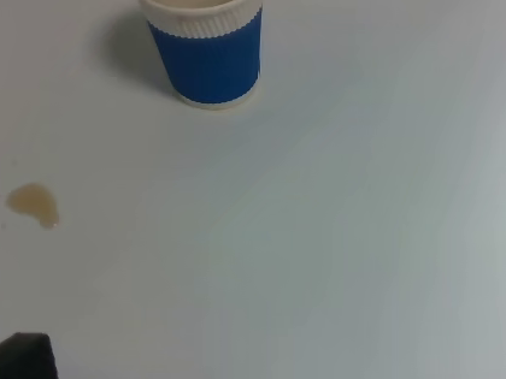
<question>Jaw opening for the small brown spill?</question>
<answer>Approximately 1.9 cm.</answer>
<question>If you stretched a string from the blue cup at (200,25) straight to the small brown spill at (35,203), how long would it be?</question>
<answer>The distance is about 13.6 cm.</answer>
